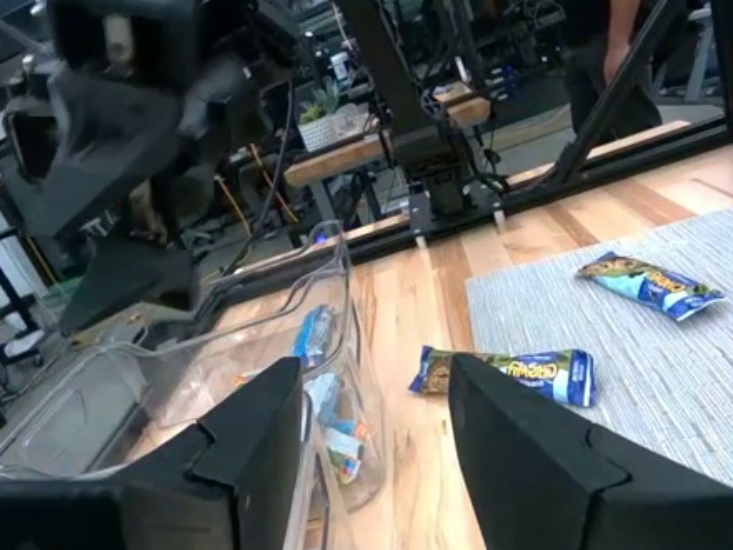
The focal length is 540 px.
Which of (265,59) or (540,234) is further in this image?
(540,234)

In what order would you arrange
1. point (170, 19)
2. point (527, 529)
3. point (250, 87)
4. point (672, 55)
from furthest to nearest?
point (672, 55) > point (250, 87) > point (170, 19) > point (527, 529)

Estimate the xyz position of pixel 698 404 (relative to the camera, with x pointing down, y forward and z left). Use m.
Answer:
(0.074, 0.317, -0.189)

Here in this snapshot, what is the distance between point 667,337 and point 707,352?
0.03m

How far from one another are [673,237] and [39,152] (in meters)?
0.51

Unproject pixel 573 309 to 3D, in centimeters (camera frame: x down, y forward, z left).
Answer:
(2.9, 45.7, -17.1)

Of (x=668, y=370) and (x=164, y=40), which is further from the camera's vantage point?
(x=668, y=370)

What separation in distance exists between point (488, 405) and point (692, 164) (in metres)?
0.71

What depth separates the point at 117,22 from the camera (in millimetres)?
222

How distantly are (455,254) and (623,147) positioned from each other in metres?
0.30

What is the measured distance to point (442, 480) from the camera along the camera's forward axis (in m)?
0.33

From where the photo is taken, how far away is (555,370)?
36.2 cm

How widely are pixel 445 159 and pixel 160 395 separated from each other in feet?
1.48

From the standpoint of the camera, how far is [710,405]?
0.31 metres

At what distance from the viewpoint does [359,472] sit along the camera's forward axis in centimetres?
35.3

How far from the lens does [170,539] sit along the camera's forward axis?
4.1cm

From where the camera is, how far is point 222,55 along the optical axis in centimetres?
30.8

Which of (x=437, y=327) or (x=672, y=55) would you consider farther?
(x=672, y=55)

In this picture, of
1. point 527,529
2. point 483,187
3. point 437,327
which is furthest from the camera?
point 483,187

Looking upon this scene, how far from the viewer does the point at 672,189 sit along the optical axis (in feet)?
2.03

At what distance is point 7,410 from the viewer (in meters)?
3.24

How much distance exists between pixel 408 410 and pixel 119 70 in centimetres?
29.4

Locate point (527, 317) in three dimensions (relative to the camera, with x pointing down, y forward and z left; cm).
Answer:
(3.7, 47.2, -13.7)
